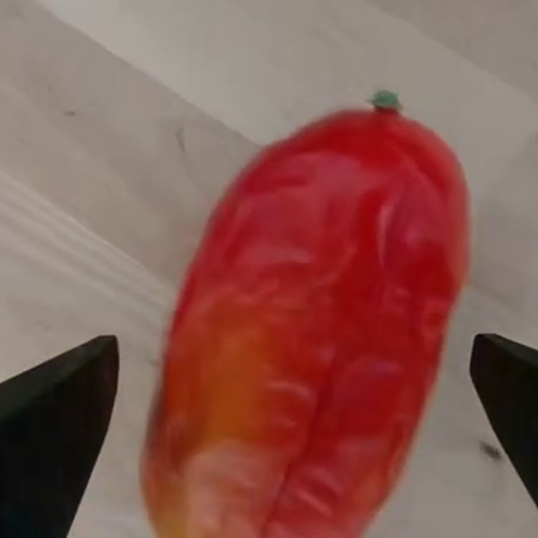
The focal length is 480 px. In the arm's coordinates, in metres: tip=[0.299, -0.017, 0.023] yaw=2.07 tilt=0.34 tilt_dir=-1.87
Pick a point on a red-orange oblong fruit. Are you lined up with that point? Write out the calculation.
Red-orange oblong fruit: pixel (313, 320)
Where the gripper would land: (296, 353)
Offset right in the picture ≈ 0.006 m
Offset up in the picture ≈ 0.014 m
Picture right, in the arm's axes = (cos(yaw), sin(yaw)) = (cos(2.07), sin(2.07)) = (-0.479, 0.878)
Picture up, in the arm's axes = (-sin(yaw), cos(yaw)) = (-0.878, -0.479)
Move = offset right * picture right + offset up * picture up = 0.006 * (-0.479, 0.878) + 0.014 * (-0.878, -0.479) = (-0.015, -0.001) m
New position = tip + move = (0.299, -0.017) + (-0.015, -0.001) = (0.284, -0.018) m
Length of the move = sqrt((-0.015)^2 + (-0.001)^2) = 0.015 m
Lined up (within 0.02 m)? 0.015 < 0.02, so yes
